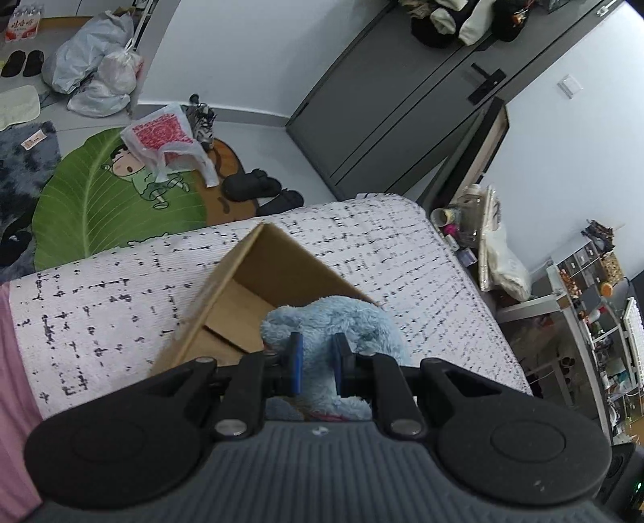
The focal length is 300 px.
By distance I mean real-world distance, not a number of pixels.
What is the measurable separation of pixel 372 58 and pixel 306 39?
34.0 centimetres

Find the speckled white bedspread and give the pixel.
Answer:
(101, 306)

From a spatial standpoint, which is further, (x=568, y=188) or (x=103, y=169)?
(x=568, y=188)

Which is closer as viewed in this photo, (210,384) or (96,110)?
(210,384)

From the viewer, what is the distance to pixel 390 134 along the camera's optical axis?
126.4 cm

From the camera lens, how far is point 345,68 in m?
1.295

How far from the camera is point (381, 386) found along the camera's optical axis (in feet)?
0.261

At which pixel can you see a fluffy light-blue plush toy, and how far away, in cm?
[342, 322], 15.7 cm

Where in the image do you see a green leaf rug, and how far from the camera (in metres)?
(105, 193), 0.716 metres

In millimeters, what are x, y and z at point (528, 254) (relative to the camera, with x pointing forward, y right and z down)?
(998, 846, -55)

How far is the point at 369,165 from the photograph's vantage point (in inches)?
53.92

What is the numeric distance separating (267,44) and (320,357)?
4.392 ft

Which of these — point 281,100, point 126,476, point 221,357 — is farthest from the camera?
point 281,100

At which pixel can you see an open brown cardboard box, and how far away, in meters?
(258, 281), 0.312 meters

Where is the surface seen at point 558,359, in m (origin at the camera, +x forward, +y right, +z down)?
(0.848, 0.930, 0.353)

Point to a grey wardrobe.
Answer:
(403, 100)

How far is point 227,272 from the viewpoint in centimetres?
21.6

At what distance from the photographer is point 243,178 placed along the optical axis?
1054 millimetres

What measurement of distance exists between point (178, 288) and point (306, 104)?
1.541 metres

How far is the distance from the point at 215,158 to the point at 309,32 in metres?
0.724

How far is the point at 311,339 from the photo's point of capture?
144 millimetres

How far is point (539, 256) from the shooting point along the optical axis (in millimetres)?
967
